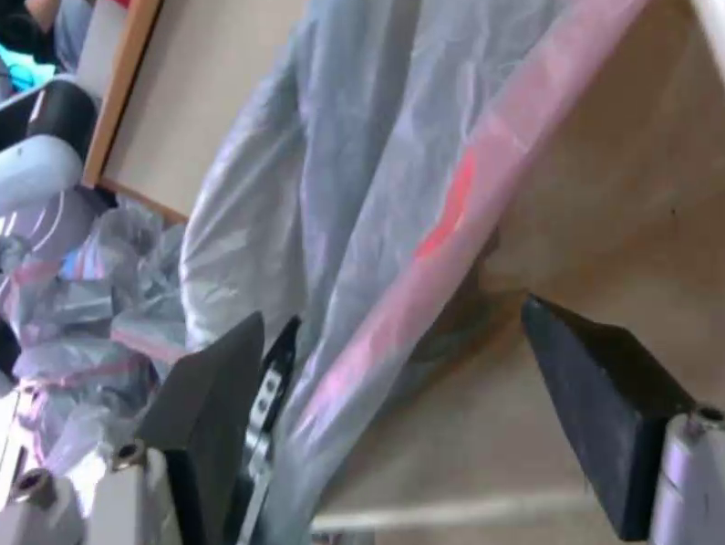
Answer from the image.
What is the depth separation between the surface at (x=96, y=41) and the surface at (x=44, y=63), the farther of the two? Reply in plain English.
The offset in depth of the surface at (x=44, y=63) relative to the surface at (x=96, y=41) is 26.8in.

Can you tell how far the surface at (x=149, y=51) is from the camera? Reply in plain English.
The depth of the surface at (x=149, y=51) is 15.6in.

Say the depth of the surface at (x=128, y=70). Reply in plain English.
The distance from the camera to the surface at (x=128, y=70) is 15.1in.

Checking: how far is the surface at (x=149, y=51) from the surface at (x=121, y=327)? Reply in plain English.
distance from the surface at (x=149, y=51) to the surface at (x=121, y=327) is roughly 22.1in

Camera-to-surface at (x=158, y=201) range? Reply in plain English.
The distance from the camera to the surface at (x=158, y=201) comes out to 20.5in.

How far into the scene is the surface at (x=197, y=89), counting from the camera? Reply in plain English.
Along the camera's viewing axis, the surface at (x=197, y=89) is 16.9in out.

Can you tell how far the surface at (x=121, y=327) is from the camera? Reply in plain English.
The range from the camera to the surface at (x=121, y=327) is 32.8in.

